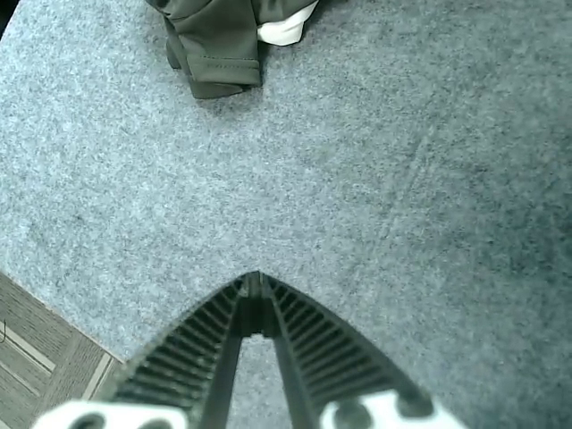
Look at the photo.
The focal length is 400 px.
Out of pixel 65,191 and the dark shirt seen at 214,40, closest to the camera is the dark shirt seen at 214,40.
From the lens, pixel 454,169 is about 10.4 inches away.
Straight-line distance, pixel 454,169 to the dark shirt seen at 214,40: 7.4 inches.
